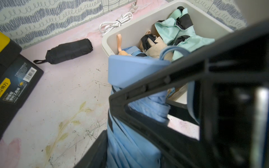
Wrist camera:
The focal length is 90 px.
By how much, and which way, is the mint-green umbrella at pixel (182, 37) off to the side of the gripper?
0.137 meters to the right.
Let me know the depth of the mint-green umbrella at pixel (182, 37).
0.261 meters.
To point directly at the mint-green umbrella at pixel (182, 37), which way does the arm need to shift in the wrist camera view, upward or downward?
Up.
